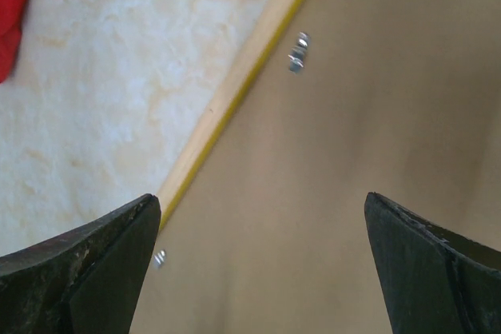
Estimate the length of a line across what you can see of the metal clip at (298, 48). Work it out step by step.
Real size ≈ 2.5 cm
Edges: (293, 72), (302, 32)
Apparent size = √((302 - 293)² + (72 - 32)²) = 41 px
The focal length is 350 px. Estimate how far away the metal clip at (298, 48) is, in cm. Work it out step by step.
Depth = focal length × real size / apparent size = 350 × 2.5 / 41 = 21.3 cm
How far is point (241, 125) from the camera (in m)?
0.246
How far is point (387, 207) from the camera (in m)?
0.124
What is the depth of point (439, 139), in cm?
17.9
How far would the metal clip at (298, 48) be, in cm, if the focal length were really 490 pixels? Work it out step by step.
Depth = focal length × real size / apparent size = 490 × 2.5 / 41 = 29.9 cm
